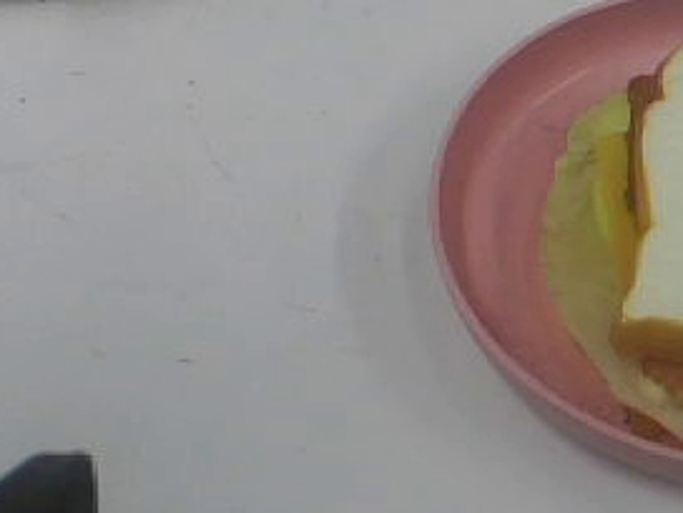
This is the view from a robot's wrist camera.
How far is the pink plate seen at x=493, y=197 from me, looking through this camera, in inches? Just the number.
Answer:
17.3
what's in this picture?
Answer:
a sandwich with leafy filling sits on a round pink plate on a white surface, with a dark gripper tip poking in at the lower left.
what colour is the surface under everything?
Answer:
white or pale grey
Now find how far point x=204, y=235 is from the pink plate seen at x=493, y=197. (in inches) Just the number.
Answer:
4.1
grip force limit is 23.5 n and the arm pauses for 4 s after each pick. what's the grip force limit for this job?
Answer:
23.5 n
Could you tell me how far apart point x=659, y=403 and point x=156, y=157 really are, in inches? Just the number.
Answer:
8.4
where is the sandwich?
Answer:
it's on the plate.
